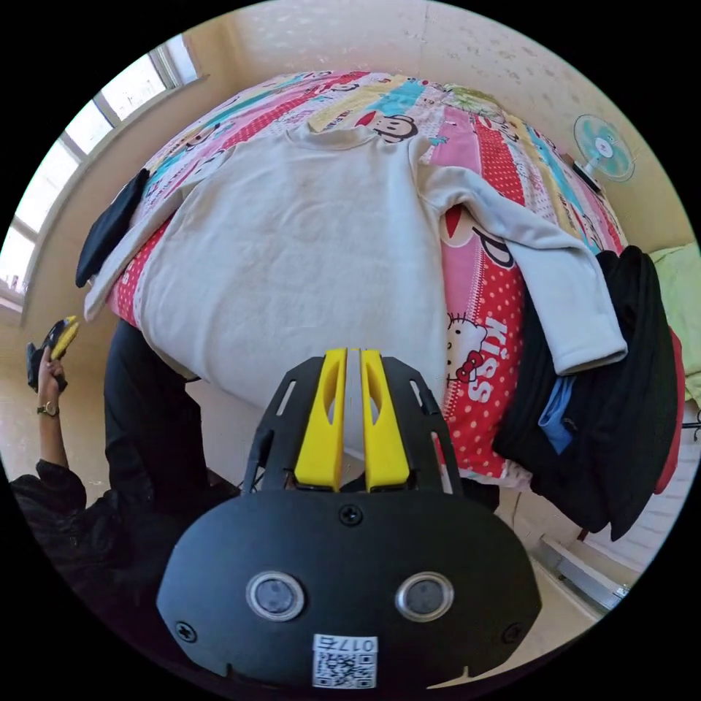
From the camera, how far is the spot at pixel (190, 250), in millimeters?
The spot at pixel (190, 250) lies at roughly 277 millimeters from the camera.
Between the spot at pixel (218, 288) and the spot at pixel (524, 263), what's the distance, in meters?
The spot at pixel (218, 288) and the spot at pixel (524, 263) sit about 0.493 meters from each other.
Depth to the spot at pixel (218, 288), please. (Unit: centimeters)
The spot at pixel (218, 288) lies at roughly 26.3 centimeters from the camera.
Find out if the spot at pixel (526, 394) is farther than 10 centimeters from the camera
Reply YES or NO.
YES
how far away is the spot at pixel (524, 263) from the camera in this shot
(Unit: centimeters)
In this image, the depth of the spot at pixel (524, 263) is roughly 24.8 centimeters.
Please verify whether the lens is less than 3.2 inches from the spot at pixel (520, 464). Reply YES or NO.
NO
